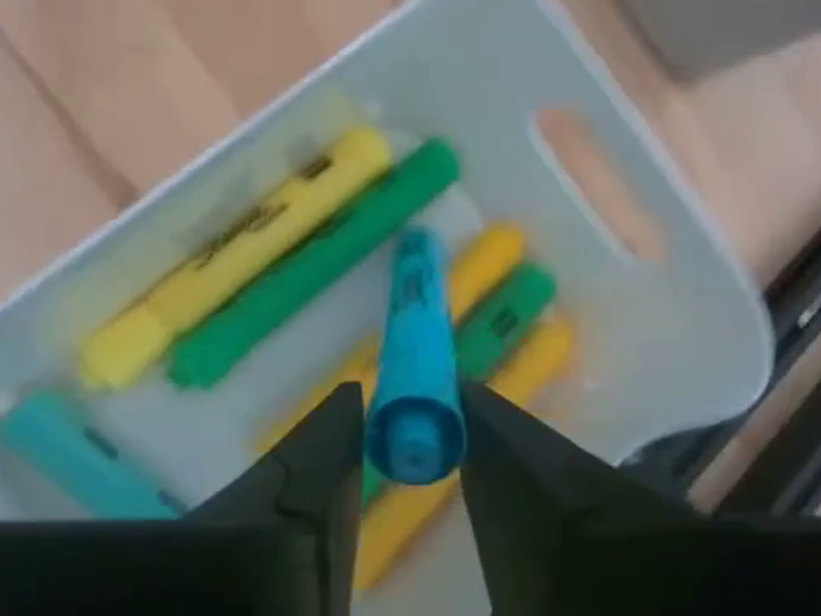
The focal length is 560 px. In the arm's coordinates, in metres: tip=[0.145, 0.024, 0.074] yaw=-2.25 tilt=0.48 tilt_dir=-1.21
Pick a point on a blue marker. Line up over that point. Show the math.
Blue marker: at (413, 370)
Spot straight below the gripper: (412, 404)
Offset right in the image ≈ -0.003 m
Offset up in the image ≈ 0.007 m
Image right, in the arm's axes = (cos(yaw), sin(yaw)) = (cos(-2.25), sin(-2.25)) = (-0.628, -0.778)
Image up, in the arm's axes = (-sin(yaw), cos(yaw)) = (0.778, -0.628)
Move = offset right × image right + offset up × image up = -0.003 × (-0.628, -0.778) + 0.007 × (0.778, -0.628) = (0.007, -0.002) m
Goal = tip + move = (0.145, 0.024) + (0.007, -0.002) = (0.152, 0.022) m
Distance to move = √(0.007² + (-0.002)²) = 0.007 m
Lined up already (within 0.02 m)? 0.007 < 0.02, so yes
